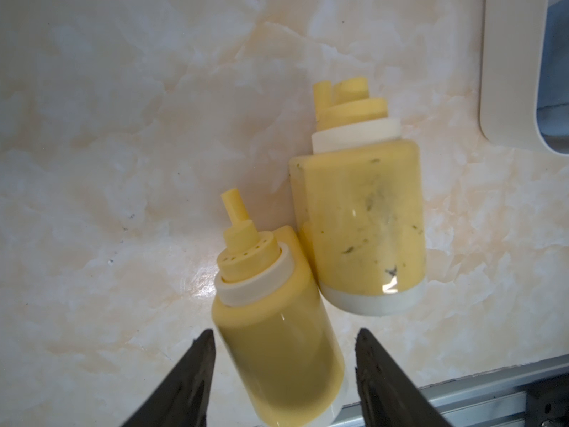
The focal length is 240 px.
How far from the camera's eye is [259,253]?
0.094m

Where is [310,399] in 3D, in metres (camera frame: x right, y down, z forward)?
(0.010, 0.069, 0.096)

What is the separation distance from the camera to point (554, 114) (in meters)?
0.123

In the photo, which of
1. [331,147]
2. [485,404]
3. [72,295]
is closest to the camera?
[331,147]

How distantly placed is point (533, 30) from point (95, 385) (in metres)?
0.343

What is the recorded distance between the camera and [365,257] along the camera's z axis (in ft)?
0.278

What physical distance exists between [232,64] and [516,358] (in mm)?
323

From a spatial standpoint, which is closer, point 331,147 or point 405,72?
point 331,147

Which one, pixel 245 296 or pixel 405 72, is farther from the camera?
pixel 405 72

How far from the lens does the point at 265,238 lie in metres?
0.104

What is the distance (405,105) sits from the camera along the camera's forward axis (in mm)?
158

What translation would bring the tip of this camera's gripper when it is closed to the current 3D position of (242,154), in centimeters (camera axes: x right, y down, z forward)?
(-2.9, -8.4, 5.8)

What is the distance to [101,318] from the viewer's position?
17.0 centimetres

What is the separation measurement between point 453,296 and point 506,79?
148mm

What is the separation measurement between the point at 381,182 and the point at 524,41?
0.427 feet

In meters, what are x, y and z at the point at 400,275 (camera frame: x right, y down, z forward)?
(0.041, 0.021, 0.086)

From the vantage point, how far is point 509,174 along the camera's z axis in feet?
0.574

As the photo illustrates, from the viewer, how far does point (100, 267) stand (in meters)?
0.162

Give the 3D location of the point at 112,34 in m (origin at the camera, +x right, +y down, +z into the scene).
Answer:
(-0.098, -0.095, 0.135)

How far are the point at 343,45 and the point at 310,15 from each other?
2.5 cm

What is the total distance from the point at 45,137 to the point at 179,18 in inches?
4.05

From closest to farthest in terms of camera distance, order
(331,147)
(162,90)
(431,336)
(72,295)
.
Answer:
(331,147), (162,90), (72,295), (431,336)

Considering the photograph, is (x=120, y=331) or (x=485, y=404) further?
(x=485, y=404)

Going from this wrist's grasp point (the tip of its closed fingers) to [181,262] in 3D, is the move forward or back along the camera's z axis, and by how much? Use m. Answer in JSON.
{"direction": "forward", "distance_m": 0.070}

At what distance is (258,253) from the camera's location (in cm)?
9.4

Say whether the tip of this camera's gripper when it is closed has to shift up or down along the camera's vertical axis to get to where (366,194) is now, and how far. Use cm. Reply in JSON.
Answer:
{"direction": "up", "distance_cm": 5.4}

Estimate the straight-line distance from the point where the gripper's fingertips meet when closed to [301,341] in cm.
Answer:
0.7
